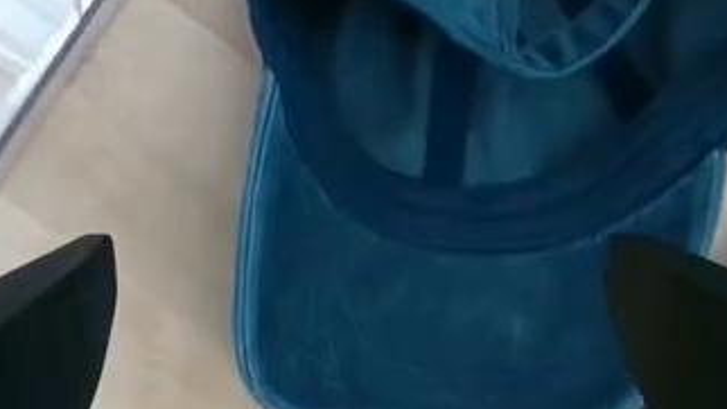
The surface at [100, 138] lies at roughly 25.5 centimetres from the camera.
For the surface at [583, 360] versus the surface at [123, 44], closer to the camera is the surface at [123, 44].
The distance from the camera to the surface at [454, 263] is 29.2 centimetres.
From the look of it, the surface at [156, 405] is 27.3 centimetres from the camera.
From the lens, the surface at [504, 385] is about 30.3 centimetres away.
The z-distance from the camera to the surface at [572, 319] is 30.6 centimetres.
